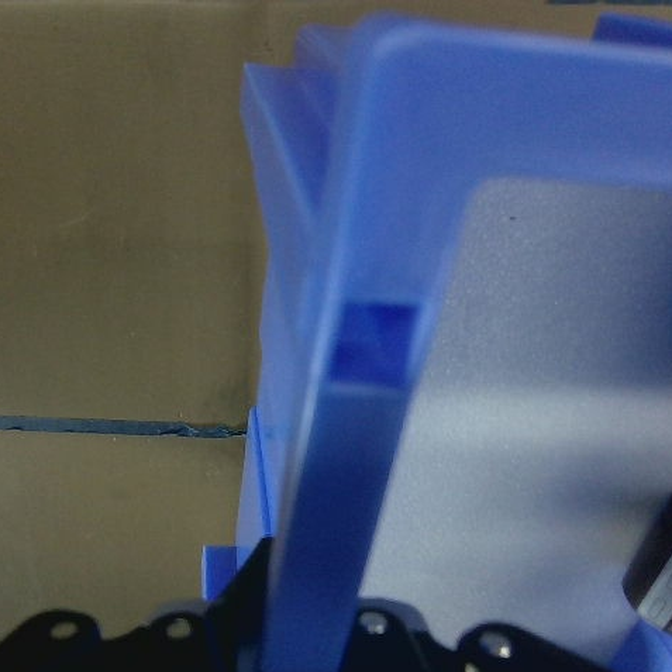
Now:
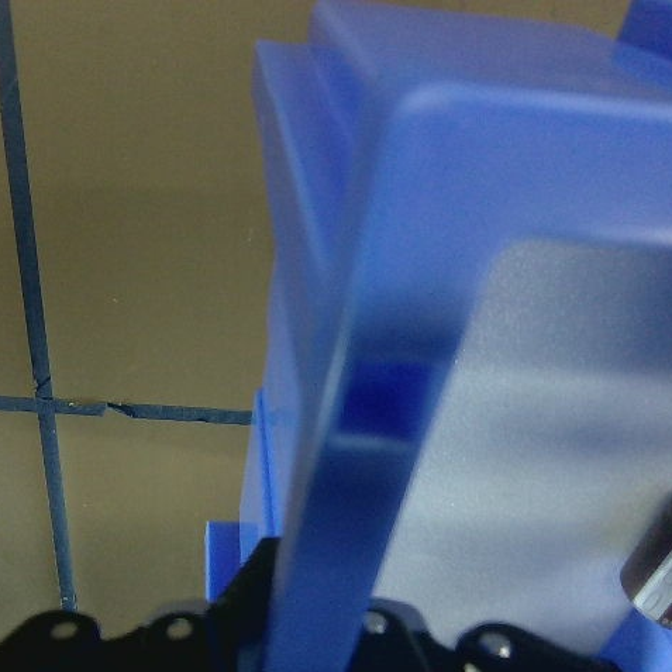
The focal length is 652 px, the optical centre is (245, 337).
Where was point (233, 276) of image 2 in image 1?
[26, 289]
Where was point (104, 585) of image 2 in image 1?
out of view
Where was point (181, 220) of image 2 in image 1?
out of view
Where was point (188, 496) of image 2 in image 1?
[16, 505]
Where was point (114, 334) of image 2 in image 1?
out of view
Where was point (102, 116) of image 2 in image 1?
out of view
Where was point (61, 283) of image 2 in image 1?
out of view
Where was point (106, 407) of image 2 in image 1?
out of view
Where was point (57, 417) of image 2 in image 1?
out of view
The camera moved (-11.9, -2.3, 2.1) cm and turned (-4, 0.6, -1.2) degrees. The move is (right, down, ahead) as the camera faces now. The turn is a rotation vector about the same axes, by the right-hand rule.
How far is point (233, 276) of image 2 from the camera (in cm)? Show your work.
In image 1: (26, 289)
Lens distortion: small
Without the rotation = (26, 289) rotated by (4, -0.6, 1.2) degrees = (18, 238)
Parallax in x = 18 - 233 = -215 px
Pixels from centre = 18 - 245 = -227 px
Depth = (focal length * move right - pixels from centre * move ahead) / parallax = (652 * (-11.9) - (-227) * 2.1) / (-215) = (-7758.8 - (-476.7)) / (-215) = -7282.1 / (-215) = 33.9 cm
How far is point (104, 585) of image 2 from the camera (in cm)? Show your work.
In image 1: out of view, so can't triangulate
Depth by eye ≈ 44.4 cm
